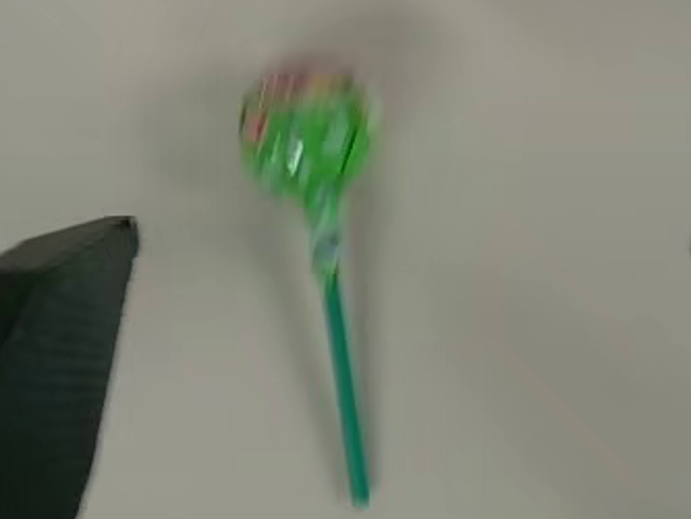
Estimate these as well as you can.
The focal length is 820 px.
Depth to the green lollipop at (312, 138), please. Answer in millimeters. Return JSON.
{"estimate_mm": 157}

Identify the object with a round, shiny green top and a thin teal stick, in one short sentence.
It is a wrapped lollipop.

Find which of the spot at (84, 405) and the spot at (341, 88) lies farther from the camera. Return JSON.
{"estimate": "spot at (341, 88)"}

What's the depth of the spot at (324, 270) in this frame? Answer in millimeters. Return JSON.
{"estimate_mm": 170}

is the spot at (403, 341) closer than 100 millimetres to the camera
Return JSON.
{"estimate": false}

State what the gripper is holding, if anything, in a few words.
Nothing.

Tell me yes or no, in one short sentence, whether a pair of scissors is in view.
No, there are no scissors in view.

